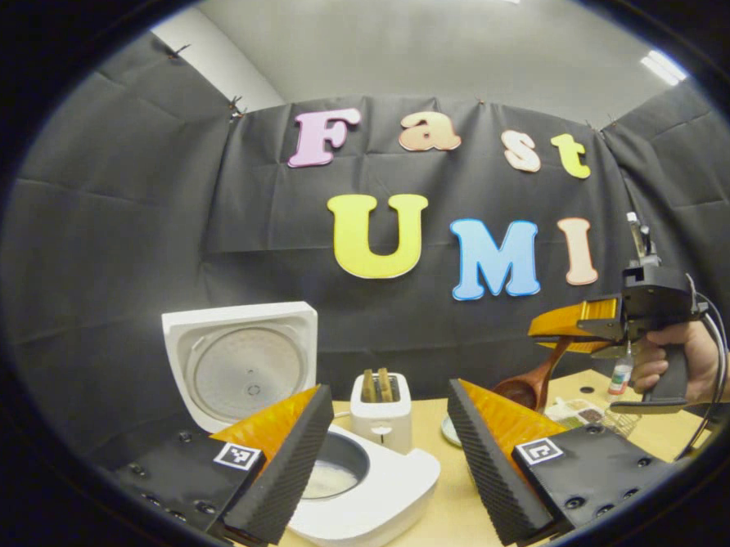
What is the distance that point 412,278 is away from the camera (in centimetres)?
89.1

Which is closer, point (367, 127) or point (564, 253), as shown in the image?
point (564, 253)

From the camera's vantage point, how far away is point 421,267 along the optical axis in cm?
89.1

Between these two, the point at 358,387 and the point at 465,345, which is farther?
the point at 465,345

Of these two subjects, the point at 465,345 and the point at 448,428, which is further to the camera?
the point at 465,345

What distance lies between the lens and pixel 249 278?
0.908m

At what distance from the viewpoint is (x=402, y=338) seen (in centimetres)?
88.5

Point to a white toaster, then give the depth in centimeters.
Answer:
[382, 409], 49.3 centimeters

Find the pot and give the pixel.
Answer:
(337, 476)

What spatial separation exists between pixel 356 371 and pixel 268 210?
757 mm

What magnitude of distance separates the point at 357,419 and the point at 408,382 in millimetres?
448

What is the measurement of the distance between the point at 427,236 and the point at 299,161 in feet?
2.017

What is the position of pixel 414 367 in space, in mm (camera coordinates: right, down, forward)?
(175, 388, 878)

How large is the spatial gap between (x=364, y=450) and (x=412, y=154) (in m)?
1.058

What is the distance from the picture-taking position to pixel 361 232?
904 mm

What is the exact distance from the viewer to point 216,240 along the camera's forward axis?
0.915 m

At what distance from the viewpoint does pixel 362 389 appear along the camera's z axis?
0.599 m

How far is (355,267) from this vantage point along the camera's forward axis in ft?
2.950

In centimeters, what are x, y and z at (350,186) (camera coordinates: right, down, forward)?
(-5.7, -37.1, 92.5)

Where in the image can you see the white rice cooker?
(382, 495)

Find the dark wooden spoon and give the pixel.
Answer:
(525, 387)
